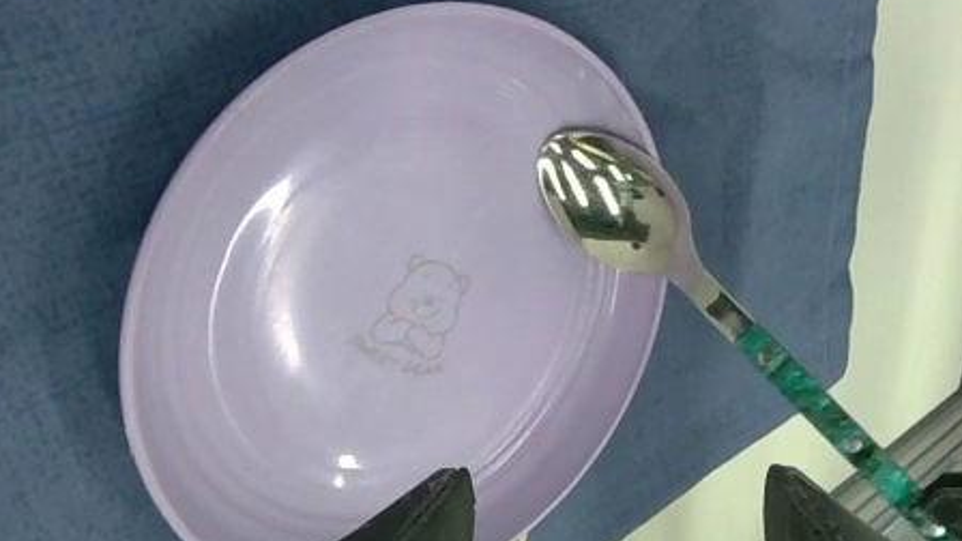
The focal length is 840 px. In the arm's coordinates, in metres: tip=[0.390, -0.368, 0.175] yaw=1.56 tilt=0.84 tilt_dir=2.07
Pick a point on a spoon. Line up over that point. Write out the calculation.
Spoon: pixel (610, 196)
Going straight down, the gripper lands at: (270, 274)
Offset right in the picture ≈ 0.116 m
Offset up in the picture ≈ 0.003 m
Picture right, in the arm's axes = (cos(yaw), sin(yaw)) = (cos(1.56), sin(1.56)) = (0.011, 1.000)
Picture up, in the arm's axes = (-sin(yaw), cos(yaw)) = (-1.000, 0.011)
Move = offset right × picture right + offset up × picture up = 0.116 × (0.011, 1.000) + 0.003 × (-1.000, 0.011) = (-0.002, 0.116) m
Goal = tip + move = (0.390, -0.368) + (-0.002, 0.116) = (0.388, -0.252) m
Length of the move = √((-0.002)² + 0.116²) = 0.116 m
Lined up to begin with (within 0.02 m)? 0.116 ≥ 0.02, so no
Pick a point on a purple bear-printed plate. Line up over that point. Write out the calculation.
Purple bear-printed plate: pixel (363, 308)
Going straight down, the gripper lands at: (270, 274)
Offset right in the picture ≈ 0.029 m
Offset up in the picture ≈ -0.021 m
Picture right, in the arm's axes = (cos(yaw), sin(yaw)) = (cos(1.56), sin(1.56)) = (0.011, 1.000)
Picture up, in the arm's axes = (-sin(yaw), cos(yaw)) = (-1.000, 0.011)
Move = offset right × picture right + offset up × picture up = 0.029 × (0.011, 1.000) + (-0.021) × (-1.000, 0.011) = (0.021, 0.029) m
Goal = tip + move = (0.390, -0.368) + (0.021, 0.029) = (0.411, -0.339) m
Length of the move = √(0.021² + 0.029²) = 0.036 m
Lined up to begin with (within 0.02 m)? 0.036 ≥ 0.02, so no
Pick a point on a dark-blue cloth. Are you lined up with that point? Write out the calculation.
Dark-blue cloth: pixel (99, 1)
Going straight down, the gripper lands at: (270, 274)
Offset right in the picture ≈ -0.026 m
Offset up in the picture ≈ 0.076 m
Picture right, in the arm's axes = (cos(yaw), sin(yaw)) = (cos(1.56), sin(1.56)) = (0.011, 1.000)
Picture up, in the arm's axes = (-sin(yaw), cos(yaw)) = (-1.000, 0.011)
Move = offset right × picture right + offset up × picture up = -0.026 × (0.011, 1.000) + 0.076 × (-1.000, 0.011) = (-0.076, -0.025) m
Goal = tip + move = (0.390, -0.368) + (-0.076, -0.025) = (0.314, -0.393) m
Length of the move = √((-0.076)² + (-0.025)²) = 0.080 m
Lined up (within 0.02 m)? 0.080 ≥ 0.02, so no
